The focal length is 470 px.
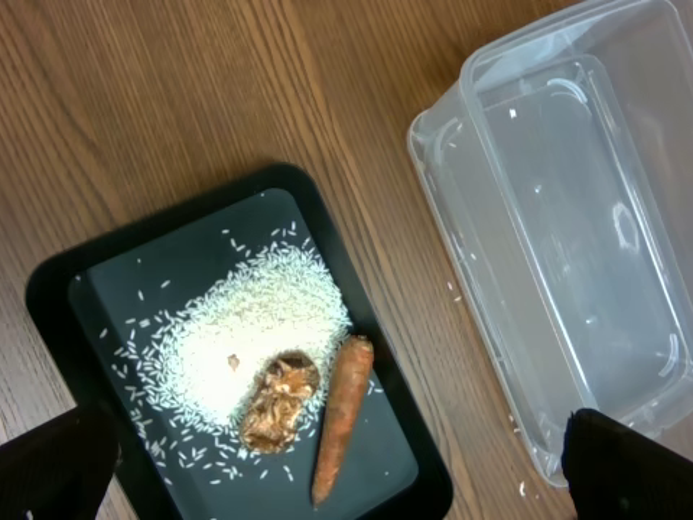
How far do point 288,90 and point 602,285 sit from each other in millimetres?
304

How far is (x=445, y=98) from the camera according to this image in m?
0.302

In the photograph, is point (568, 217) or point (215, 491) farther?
point (568, 217)

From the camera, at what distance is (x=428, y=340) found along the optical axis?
36.4 centimetres

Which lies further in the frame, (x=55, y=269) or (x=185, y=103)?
(x=185, y=103)

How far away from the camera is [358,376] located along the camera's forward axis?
1.069 ft

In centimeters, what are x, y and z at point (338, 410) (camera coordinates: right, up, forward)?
(-0.5, -10.5, 32.6)

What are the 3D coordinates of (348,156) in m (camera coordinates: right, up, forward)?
(0.002, 0.077, 0.354)

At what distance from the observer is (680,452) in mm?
419

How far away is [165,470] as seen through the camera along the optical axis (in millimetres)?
317

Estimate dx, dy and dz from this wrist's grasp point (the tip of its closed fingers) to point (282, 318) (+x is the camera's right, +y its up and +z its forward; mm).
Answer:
(-44, -8, 241)

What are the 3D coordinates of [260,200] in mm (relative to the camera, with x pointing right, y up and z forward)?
(-61, 43, 336)

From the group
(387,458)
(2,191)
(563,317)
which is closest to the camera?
(2,191)

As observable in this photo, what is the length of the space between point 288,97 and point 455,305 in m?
0.203

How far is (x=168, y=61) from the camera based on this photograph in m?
0.325

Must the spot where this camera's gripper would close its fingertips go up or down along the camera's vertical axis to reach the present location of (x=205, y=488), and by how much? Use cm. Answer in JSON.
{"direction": "down", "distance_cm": 12.5}

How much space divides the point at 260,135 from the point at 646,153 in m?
0.314

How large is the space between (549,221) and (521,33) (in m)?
0.158

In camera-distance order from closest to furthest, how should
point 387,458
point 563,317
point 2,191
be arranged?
1. point 2,191
2. point 387,458
3. point 563,317

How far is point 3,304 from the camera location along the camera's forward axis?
29.7 centimetres

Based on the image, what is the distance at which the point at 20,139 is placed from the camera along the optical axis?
0.302m

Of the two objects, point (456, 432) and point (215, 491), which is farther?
point (456, 432)

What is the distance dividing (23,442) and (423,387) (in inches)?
12.53

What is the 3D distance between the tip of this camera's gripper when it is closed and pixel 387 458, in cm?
28.5

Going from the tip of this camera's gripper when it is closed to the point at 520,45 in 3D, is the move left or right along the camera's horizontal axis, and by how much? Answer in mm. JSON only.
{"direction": "right", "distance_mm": 107}

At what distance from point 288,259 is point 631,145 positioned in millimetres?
304

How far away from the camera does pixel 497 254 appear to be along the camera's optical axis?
1.086ft
